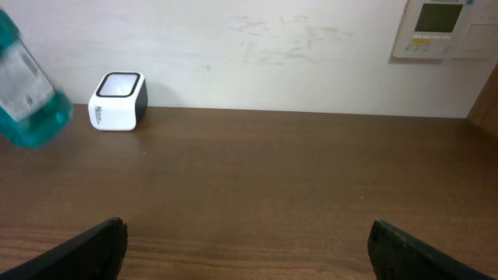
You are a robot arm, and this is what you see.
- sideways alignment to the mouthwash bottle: Left by 0.23 meters.
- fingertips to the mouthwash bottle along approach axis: 0.19 meters.
